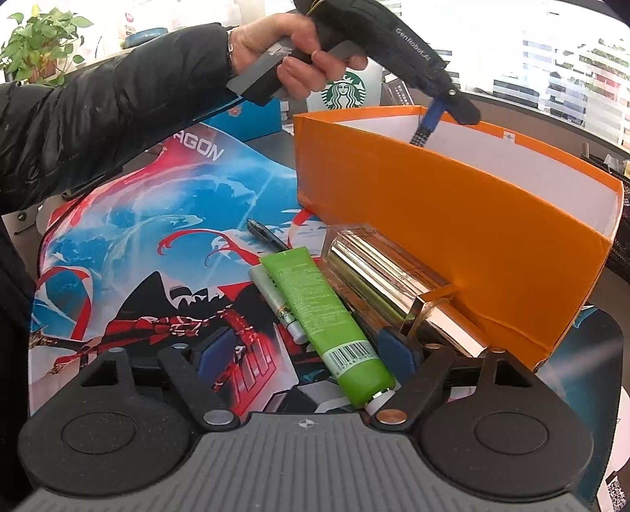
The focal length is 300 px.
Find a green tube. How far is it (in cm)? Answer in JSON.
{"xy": [335, 336], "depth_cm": 15.2}
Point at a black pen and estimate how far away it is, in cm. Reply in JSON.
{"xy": [254, 226], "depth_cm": 27.0}
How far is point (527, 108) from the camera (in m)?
0.297
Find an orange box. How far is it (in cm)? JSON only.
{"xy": [517, 221], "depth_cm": 11.2}
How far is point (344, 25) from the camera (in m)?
0.177
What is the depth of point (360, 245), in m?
0.187
